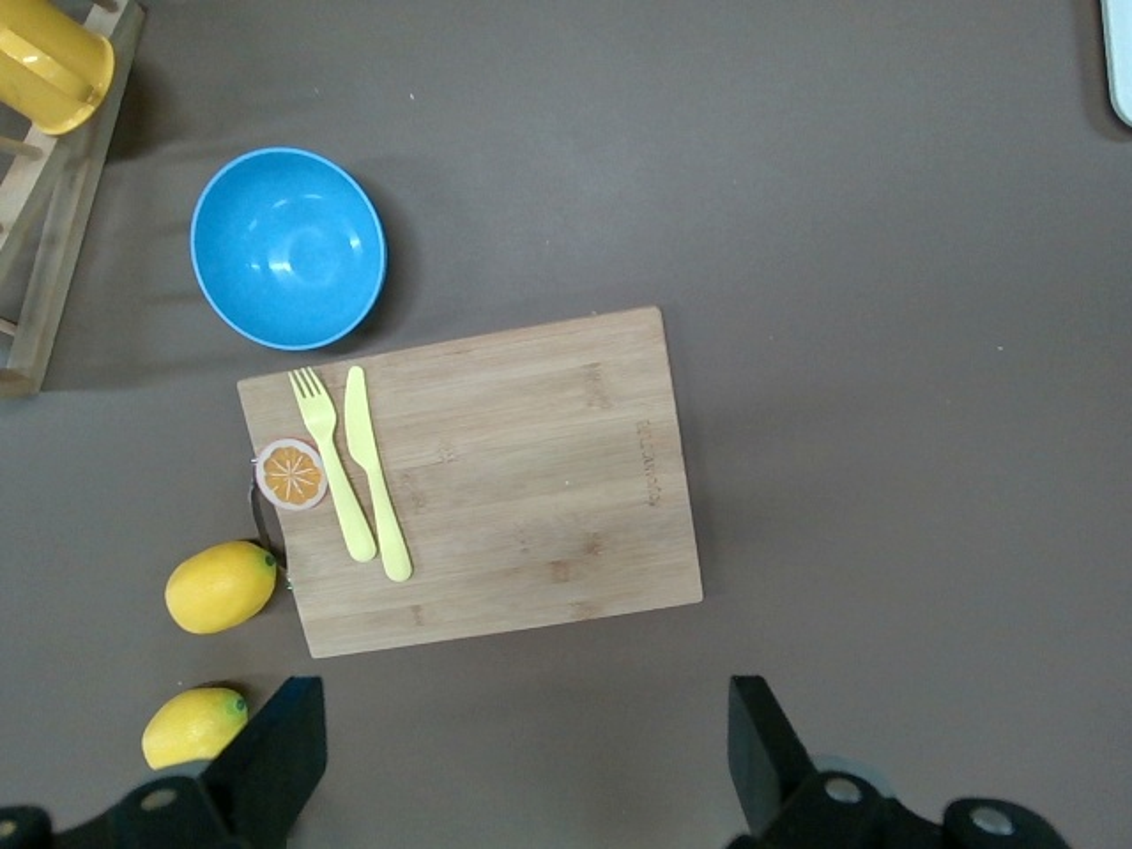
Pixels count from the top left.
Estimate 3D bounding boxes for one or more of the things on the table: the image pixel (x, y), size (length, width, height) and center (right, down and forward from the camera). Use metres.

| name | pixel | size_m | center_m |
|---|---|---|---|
| blue bowl | [289, 250] | [0.132, 0.128, 0.049] | [-0.193, -0.124, 0.498] |
| yellow lemon | [220, 588] | [0.075, 0.062, 0.054] | [-0.265, 0.123, 0.542] |

